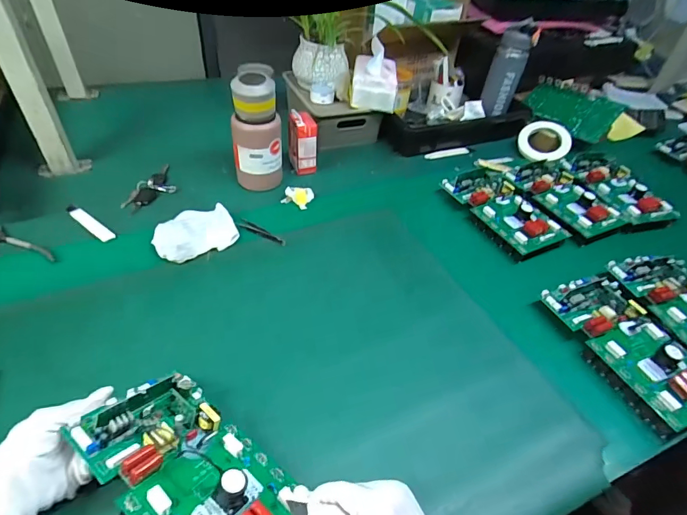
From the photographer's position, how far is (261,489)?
386 millimetres

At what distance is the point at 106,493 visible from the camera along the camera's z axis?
1.321ft

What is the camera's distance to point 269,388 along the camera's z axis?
529mm

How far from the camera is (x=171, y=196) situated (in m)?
0.76

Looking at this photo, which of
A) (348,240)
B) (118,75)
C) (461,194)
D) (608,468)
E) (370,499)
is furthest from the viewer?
(118,75)

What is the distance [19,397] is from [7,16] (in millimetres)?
547

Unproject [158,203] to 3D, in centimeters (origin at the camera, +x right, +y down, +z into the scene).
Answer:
(-33.9, -9.9, 74.7)

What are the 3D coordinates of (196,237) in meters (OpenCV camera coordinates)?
(-0.236, -0.033, 0.656)

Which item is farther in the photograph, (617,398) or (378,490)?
(617,398)

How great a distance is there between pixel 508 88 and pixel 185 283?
0.82 meters

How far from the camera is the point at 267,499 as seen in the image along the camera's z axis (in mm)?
385

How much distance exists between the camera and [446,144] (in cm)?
93.5

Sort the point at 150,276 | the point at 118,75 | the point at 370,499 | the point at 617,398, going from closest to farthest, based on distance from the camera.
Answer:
the point at 370,499 → the point at 617,398 → the point at 150,276 → the point at 118,75

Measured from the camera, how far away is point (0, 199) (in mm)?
716

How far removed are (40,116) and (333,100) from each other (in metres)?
0.55

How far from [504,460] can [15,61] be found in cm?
90.8

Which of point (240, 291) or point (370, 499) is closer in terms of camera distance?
point (370, 499)

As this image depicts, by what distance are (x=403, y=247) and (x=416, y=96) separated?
1.850 feet

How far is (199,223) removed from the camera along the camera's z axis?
0.67 metres

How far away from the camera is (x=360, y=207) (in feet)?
2.52

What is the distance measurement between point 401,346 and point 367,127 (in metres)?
0.55

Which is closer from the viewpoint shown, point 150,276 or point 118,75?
point 150,276

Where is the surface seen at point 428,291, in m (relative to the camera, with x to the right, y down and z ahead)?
(0.128, 0.051, 0.613)
